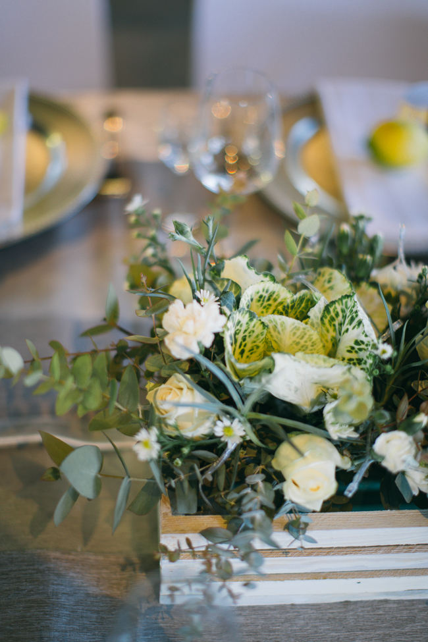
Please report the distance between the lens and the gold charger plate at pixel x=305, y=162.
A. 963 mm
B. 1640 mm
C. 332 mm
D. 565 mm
A. 963 mm
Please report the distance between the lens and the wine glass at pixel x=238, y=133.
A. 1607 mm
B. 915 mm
B. 915 mm
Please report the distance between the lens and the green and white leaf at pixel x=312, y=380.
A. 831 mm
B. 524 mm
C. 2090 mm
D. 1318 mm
B. 524 mm
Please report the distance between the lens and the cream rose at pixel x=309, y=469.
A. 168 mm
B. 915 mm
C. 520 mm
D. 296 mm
C. 520 mm
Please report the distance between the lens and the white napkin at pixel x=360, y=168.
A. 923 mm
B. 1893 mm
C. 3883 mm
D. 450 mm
A. 923 mm
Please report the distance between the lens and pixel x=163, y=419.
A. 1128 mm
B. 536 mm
B. 536 mm
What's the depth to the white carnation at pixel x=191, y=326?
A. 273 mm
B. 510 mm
B. 510 mm
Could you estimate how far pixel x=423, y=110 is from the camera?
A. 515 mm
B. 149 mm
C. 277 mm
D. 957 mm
D. 957 mm
